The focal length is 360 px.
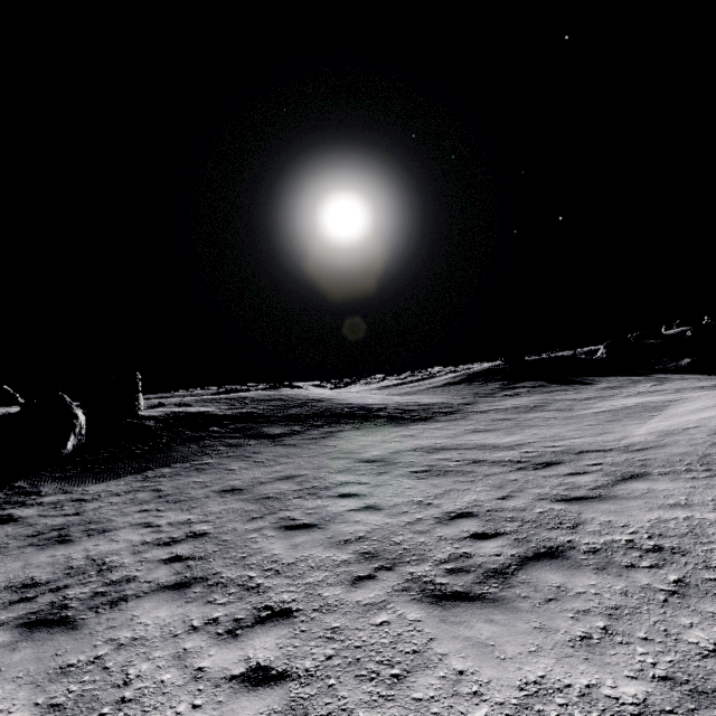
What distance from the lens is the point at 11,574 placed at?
7.13 meters

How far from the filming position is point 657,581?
14.1ft

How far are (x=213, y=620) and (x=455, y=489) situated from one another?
5978 mm

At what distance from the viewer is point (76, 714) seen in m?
3.54

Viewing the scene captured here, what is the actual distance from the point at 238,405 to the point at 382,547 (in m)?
23.9

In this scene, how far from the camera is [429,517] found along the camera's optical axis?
7.41 meters

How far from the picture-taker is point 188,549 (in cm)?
729

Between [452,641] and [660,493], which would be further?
[660,493]

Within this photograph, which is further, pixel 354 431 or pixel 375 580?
pixel 354 431

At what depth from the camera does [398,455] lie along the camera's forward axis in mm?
13062

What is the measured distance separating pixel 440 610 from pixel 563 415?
15.4 metres

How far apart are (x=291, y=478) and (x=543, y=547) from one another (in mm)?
8009

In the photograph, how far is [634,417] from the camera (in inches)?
552

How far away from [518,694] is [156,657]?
157 inches

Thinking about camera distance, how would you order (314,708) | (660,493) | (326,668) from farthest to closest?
(660,493)
(326,668)
(314,708)

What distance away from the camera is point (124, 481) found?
13.8 metres

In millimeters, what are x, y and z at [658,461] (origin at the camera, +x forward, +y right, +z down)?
(8539, 7165, 2468)

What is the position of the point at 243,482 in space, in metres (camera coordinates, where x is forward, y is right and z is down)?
(11.74, -3.76, 4.09)

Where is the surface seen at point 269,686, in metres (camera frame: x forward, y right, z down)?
(3.58, -0.89, 3.28)

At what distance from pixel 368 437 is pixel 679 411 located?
40.1 feet

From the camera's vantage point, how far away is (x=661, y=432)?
436 inches

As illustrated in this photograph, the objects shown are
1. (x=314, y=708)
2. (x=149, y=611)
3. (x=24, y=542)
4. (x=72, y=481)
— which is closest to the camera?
(x=314, y=708)

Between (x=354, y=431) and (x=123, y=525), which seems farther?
(x=354, y=431)
